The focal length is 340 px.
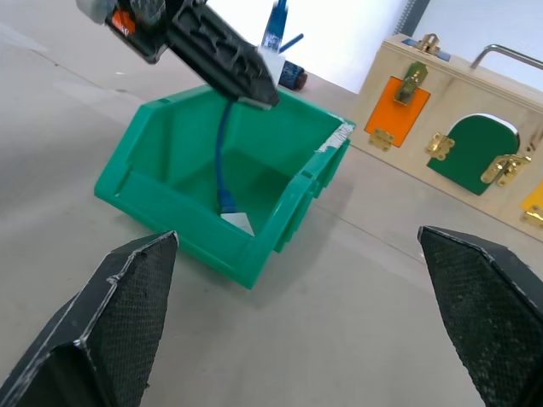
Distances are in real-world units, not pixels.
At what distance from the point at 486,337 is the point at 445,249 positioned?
24mm

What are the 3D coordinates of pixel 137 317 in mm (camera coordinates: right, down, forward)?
(-29, 25, 72)

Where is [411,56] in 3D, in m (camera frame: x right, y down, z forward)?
(0.157, -0.166, 0.378)

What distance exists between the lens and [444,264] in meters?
0.09

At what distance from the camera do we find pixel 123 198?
0.652ft

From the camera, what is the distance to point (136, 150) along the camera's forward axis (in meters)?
0.20

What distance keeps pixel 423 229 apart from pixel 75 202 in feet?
0.75

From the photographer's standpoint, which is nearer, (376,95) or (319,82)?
(376,95)

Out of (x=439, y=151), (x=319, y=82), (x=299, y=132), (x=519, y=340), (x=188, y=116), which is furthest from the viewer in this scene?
(x=319, y=82)

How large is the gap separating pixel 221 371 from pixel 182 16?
0.19 m

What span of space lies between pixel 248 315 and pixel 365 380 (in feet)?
0.25

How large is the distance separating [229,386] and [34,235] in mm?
150

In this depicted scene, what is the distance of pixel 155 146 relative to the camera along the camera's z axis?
0.690ft

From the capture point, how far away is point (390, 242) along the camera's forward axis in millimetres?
309

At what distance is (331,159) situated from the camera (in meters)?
0.23

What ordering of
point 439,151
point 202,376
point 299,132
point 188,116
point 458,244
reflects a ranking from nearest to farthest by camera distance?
point 458,244 < point 202,376 < point 188,116 < point 299,132 < point 439,151

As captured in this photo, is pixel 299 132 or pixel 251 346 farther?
pixel 299 132

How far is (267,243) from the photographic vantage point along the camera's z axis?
7.22 inches

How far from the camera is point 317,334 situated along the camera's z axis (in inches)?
8.16

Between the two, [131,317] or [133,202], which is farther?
[133,202]

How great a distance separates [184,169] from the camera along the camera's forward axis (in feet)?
0.84

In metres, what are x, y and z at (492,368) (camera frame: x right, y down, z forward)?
(0.046, 0.034, 0.069)

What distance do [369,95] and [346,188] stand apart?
135mm
